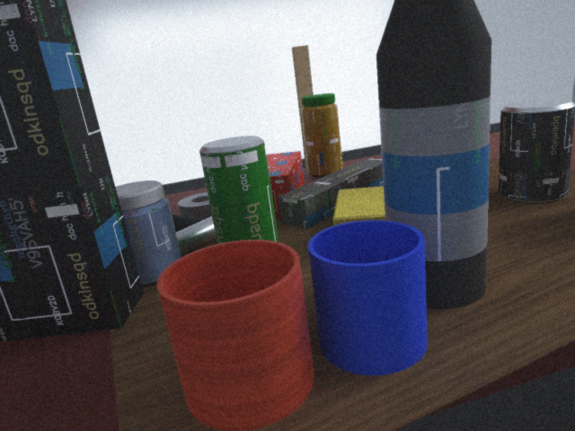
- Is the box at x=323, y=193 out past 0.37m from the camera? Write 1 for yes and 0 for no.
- 1
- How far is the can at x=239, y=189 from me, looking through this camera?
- 0.424m
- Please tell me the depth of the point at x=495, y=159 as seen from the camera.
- 0.713m
